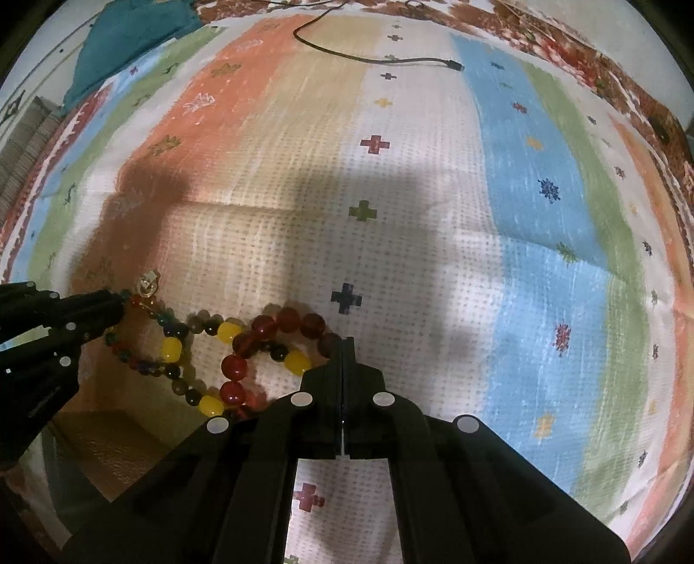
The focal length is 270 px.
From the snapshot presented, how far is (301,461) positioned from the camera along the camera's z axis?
0.376ft

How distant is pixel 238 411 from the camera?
0.386 feet

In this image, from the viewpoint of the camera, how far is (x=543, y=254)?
0.14 meters

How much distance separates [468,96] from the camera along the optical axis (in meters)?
0.19

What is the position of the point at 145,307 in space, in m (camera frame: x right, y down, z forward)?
(-0.129, 0.015, 0.136)

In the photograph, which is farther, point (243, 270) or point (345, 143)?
point (345, 143)

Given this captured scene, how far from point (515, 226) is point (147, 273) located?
0.24 metres

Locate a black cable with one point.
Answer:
(378, 61)

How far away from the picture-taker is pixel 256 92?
0.638ft

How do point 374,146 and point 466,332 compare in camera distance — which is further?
point 374,146

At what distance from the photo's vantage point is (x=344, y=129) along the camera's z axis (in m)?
0.17

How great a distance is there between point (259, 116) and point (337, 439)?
230mm

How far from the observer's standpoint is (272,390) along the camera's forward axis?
125 millimetres

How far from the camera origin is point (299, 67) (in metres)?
0.20

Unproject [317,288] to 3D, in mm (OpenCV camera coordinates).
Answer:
(-15, 2, 140)

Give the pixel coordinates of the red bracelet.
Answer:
(264, 329)

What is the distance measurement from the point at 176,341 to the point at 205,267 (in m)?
0.05

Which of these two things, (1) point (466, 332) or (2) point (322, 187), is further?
(2) point (322, 187)

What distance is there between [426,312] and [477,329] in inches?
1.21
